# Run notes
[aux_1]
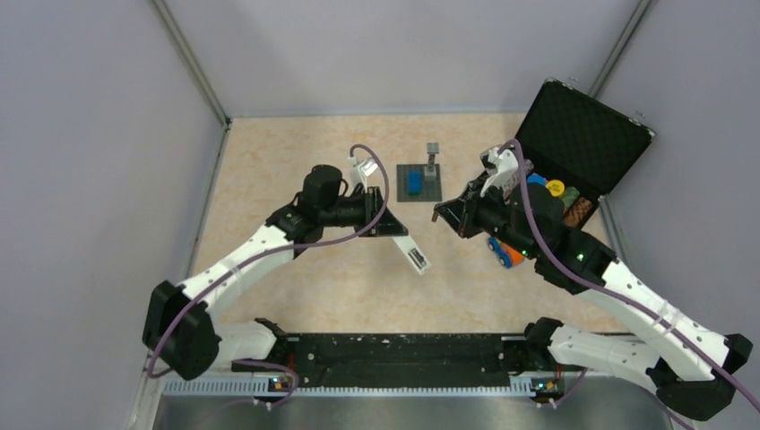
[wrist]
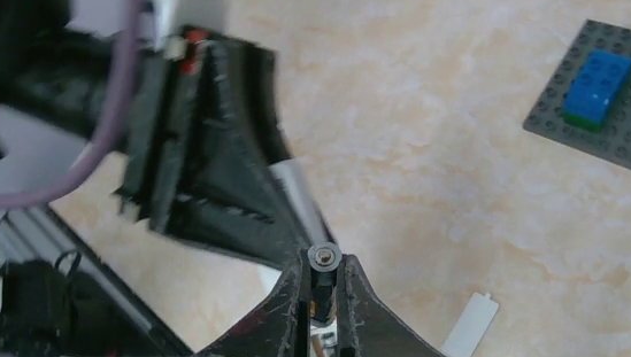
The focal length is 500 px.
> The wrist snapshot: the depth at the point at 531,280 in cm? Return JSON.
{"value_cm": 40.8}
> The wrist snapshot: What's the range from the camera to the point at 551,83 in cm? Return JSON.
{"value_cm": 46.5}
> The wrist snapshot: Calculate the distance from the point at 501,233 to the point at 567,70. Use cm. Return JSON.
{"value_cm": 17.1}
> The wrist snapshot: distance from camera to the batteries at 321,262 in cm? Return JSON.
{"value_cm": 13.2}
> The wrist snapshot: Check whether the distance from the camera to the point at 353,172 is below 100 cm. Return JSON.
{"value": true}
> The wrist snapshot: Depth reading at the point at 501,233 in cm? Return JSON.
{"value_cm": 43.5}
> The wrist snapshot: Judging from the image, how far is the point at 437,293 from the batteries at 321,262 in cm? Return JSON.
{"value_cm": 33.5}
